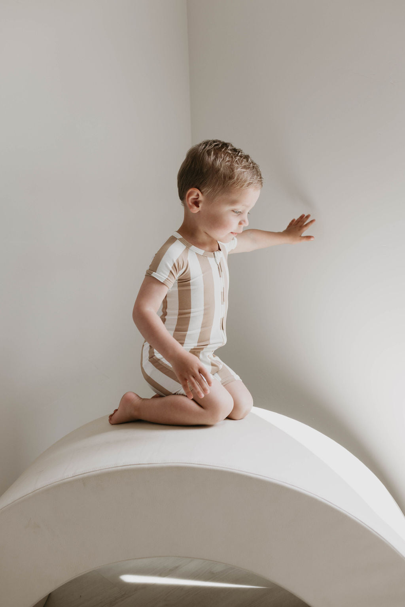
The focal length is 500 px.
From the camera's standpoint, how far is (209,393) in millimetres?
1175

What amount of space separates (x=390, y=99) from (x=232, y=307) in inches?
34.6

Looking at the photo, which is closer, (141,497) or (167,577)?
(141,497)

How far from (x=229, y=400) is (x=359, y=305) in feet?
1.55

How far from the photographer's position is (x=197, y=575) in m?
1.31

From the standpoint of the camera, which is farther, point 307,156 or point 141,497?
point 307,156

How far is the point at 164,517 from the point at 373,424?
69cm

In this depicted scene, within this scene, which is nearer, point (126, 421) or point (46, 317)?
point (126, 421)

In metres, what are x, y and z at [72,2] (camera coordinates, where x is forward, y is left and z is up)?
(1.46, 0.38, 0.88)

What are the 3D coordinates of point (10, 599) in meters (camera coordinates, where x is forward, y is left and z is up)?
(1.09, 0.42, -0.64)

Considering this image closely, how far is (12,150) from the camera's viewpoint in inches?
54.1

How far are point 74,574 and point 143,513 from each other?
0.68 feet

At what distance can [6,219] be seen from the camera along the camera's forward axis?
138cm

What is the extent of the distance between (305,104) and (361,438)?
3.20ft

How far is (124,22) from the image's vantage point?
5.28 feet

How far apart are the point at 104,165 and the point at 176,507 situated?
108 cm

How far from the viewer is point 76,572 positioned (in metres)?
1.05

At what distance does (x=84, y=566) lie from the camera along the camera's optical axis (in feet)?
3.44

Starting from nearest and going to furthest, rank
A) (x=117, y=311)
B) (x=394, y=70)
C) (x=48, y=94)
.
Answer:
(x=394, y=70)
(x=48, y=94)
(x=117, y=311)

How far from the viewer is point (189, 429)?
3.88 feet

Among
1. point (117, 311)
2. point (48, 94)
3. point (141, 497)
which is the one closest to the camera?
point (141, 497)

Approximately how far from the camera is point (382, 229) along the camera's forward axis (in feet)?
4.30

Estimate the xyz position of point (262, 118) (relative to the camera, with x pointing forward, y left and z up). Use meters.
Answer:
(1.60, -0.19, 0.59)
